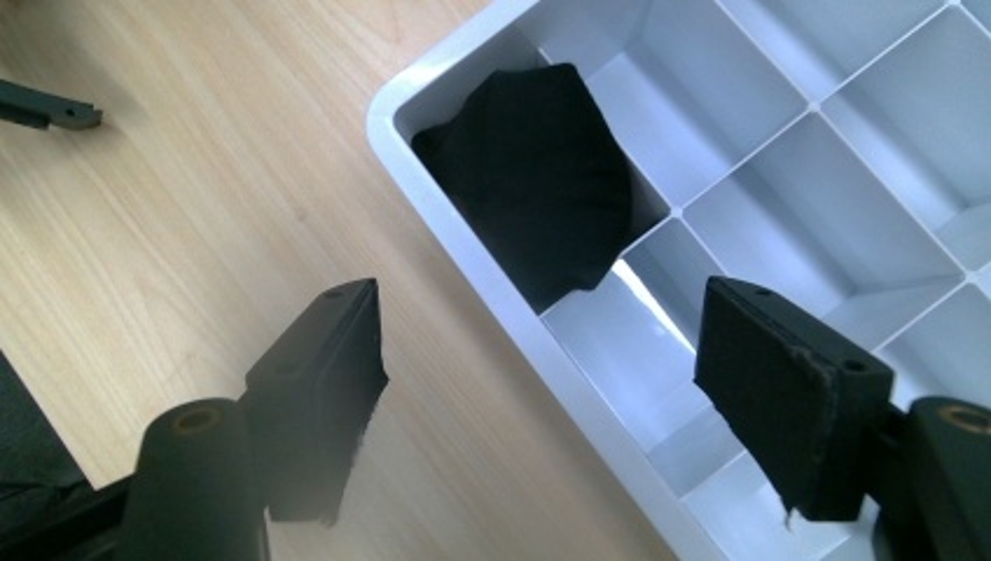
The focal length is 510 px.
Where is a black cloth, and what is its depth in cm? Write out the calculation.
Location: (524, 160)
Opposite edges: (479, 90), (611, 266)
Size in the image = √((611 - 479)² + (266 - 90)²) = 220 px
Real size ≈ 7.3 cm
Depth = focal length · real size / size in the image = 510 · 7.3 / 220 = 16.9 cm
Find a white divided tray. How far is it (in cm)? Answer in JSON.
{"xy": [795, 111], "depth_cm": 17.6}
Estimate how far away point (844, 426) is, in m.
0.066
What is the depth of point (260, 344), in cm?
23.0
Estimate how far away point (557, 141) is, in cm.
16.8
